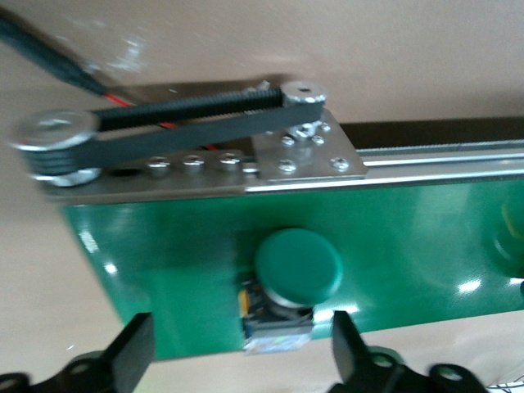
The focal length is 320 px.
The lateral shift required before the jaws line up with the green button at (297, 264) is 3 cm right.
